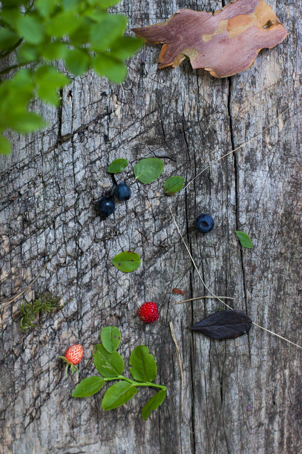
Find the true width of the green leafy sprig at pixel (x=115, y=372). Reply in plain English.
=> 3.8 centimetres or so.
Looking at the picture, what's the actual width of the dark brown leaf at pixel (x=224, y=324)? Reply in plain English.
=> Around 1.3 centimetres across.
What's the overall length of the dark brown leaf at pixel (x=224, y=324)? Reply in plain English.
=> 2.8 centimetres end to end.
